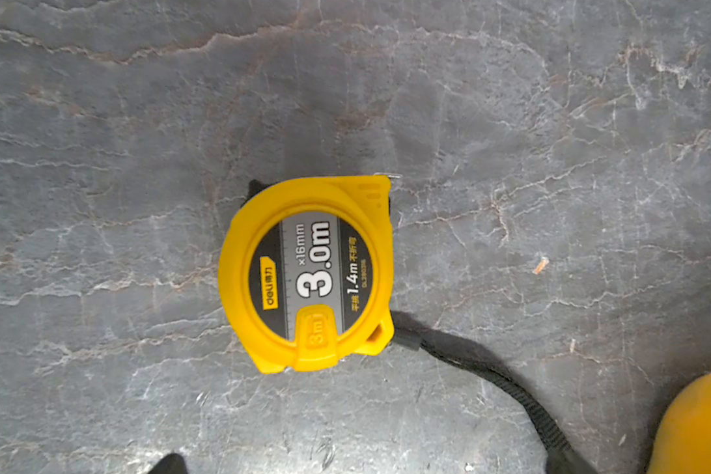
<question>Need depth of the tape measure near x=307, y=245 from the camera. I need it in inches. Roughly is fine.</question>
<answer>5 in</answer>
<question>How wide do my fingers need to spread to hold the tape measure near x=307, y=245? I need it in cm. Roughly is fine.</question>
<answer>6 cm</answer>
